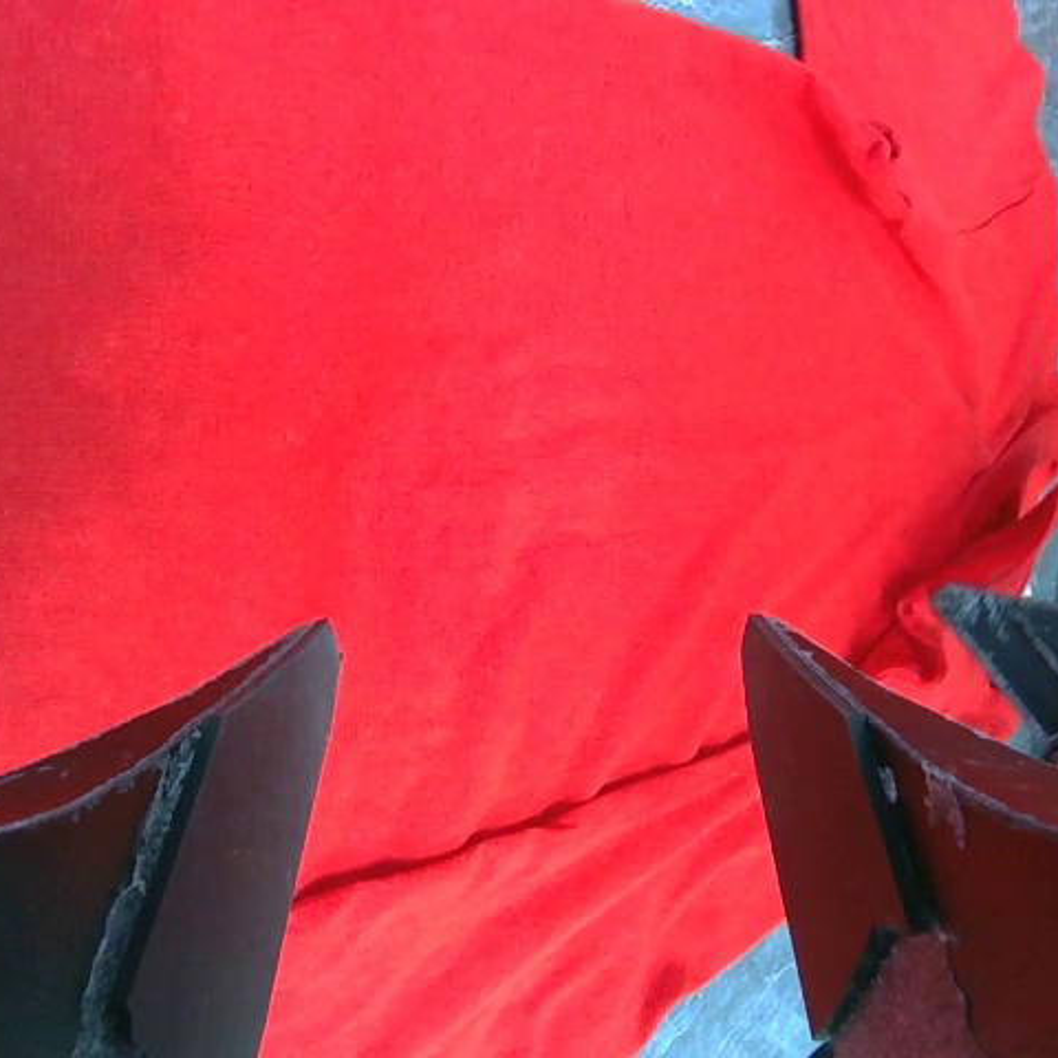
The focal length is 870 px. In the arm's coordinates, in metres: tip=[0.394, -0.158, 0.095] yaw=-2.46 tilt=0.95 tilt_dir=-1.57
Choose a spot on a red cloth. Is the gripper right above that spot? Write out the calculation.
Red cloth: pixel (530, 340)
Where the gripper would land: (315, 560)
Offset right in the picture: about 0.068 m
Offset up in the picture: about 0.053 m
Picture right, in the arm's axes = (cos(yaw), sin(yaw)) = (cos(-2.46), sin(-2.46)) = (-0.777, -0.630)
Picture up, in the arm's axes = (-sin(yaw), cos(yaw)) = (0.630, -0.777)
Move = offset right * picture right + offset up * picture up = 0.068 * (-0.777, -0.630) + 0.053 * (0.630, -0.777) = (-0.019, -0.084) m
Target = tip + move = (0.394, -0.158) + (-0.019, -0.084) = (0.375, -0.242) m
Distance to move = sqrt((-0.019)^2 + (-0.084)^2) = 0.086 m
Lined up (within 0.02 m)? 0.086 >= 0.02, so no
